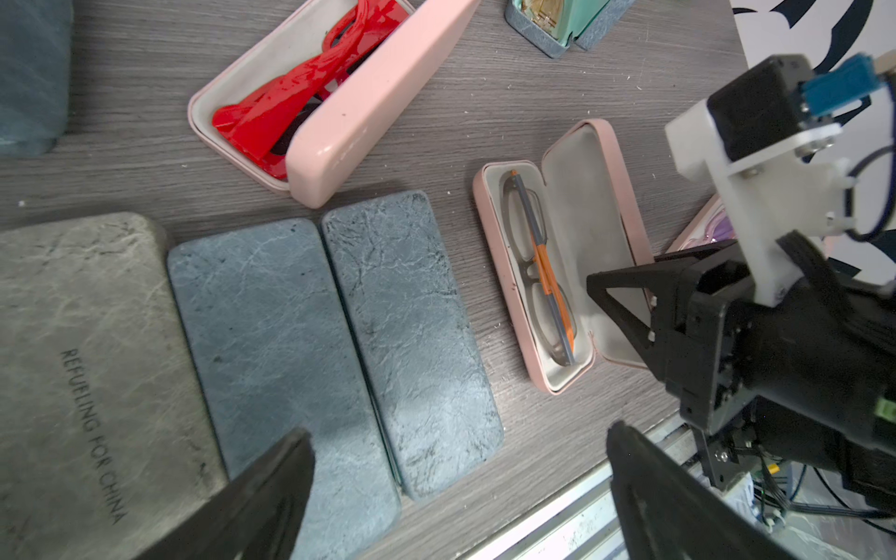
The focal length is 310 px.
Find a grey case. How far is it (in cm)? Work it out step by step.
Position in the image: (434, 399)
Edge pixels: (370, 200), (459, 478)
Size in the image = √((459 - 370)² + (478 - 200)²) = 292 px
True size ≈ 15.7 cm
Depth = focal length × true size / size in the image = 310 × 15.7 / 292 = 16.7 cm
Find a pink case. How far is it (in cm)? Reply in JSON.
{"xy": [580, 185], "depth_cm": 21.9}
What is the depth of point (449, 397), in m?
0.180
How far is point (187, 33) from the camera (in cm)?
18.4
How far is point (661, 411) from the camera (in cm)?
29.9
